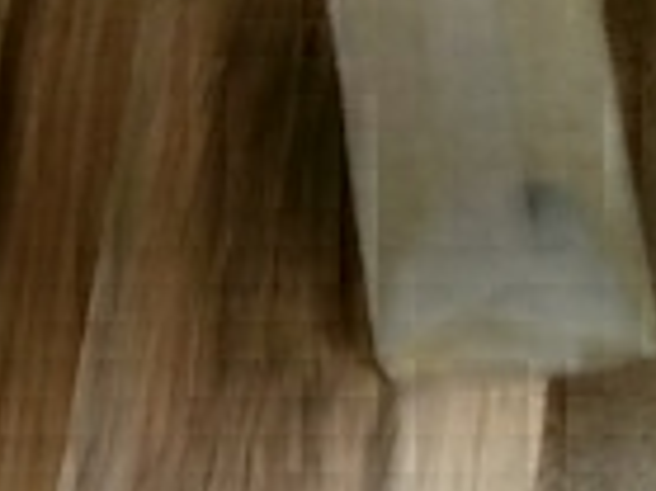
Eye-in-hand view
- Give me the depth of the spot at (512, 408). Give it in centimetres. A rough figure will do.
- 20cm
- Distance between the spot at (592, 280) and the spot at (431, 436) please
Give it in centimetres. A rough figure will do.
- 4cm
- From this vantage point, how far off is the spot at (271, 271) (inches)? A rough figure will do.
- 8in
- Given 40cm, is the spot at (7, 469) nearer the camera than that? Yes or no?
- yes
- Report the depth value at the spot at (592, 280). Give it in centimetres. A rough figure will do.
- 17cm
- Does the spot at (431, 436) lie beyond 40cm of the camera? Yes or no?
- no
